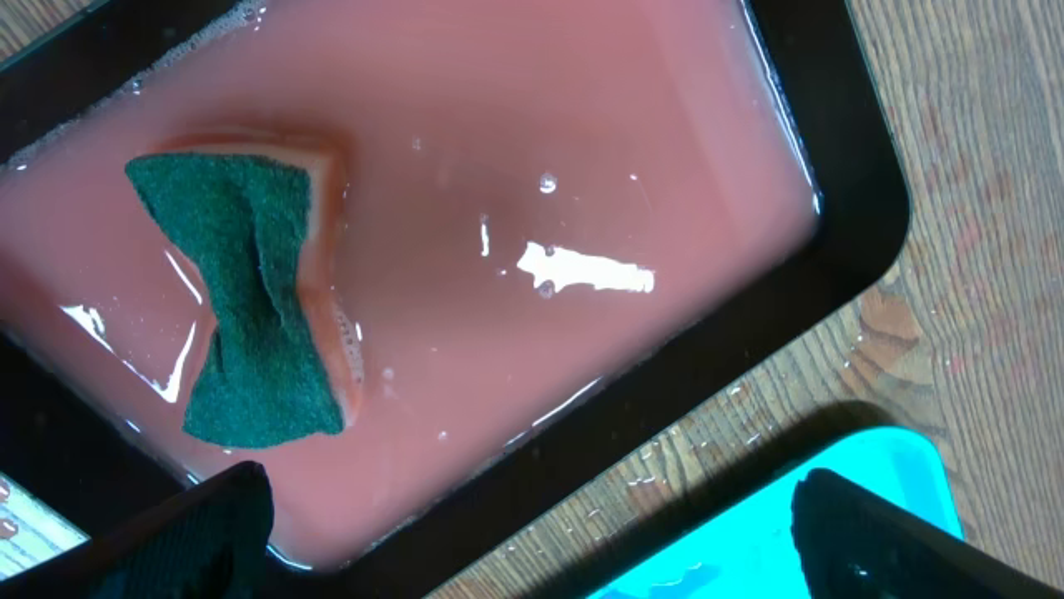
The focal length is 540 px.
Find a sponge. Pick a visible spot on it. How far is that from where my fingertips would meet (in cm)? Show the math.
Where the fingertips would meet: pixel (527, 492), depth ≈ 9.5 cm
Sponge: pixel (226, 200), depth ≈ 14.6 cm
Forward = object depth - fingertip depth = 14.6 - 9.5 = 5.1 cm
Right of the fingertips ≈ -8.2 cm
Down from the fingertips ≈ -6.1 cm
Straight-line distance = sqrt(forward^2 + right^2 + down^2) = sqrt(5.1^2 + (-8.2)^2 + (-6.1)^2) = 11.4 cm
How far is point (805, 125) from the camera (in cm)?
19.5
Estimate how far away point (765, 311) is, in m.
0.202
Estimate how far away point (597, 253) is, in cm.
20.0
